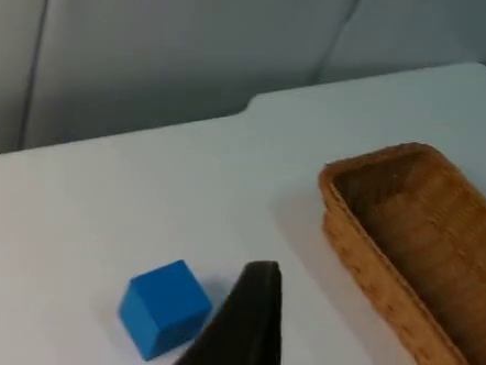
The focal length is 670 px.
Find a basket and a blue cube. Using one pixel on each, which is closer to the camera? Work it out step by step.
Basket: at (451, 261), depth ~ 75.5 cm
Blue cube: at (164, 309), depth ~ 53.5 cm
Compare the depths: 53.5 < 75.5
Answer: blue cube
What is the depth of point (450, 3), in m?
1.006
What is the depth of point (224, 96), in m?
0.883
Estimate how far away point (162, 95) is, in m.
0.817
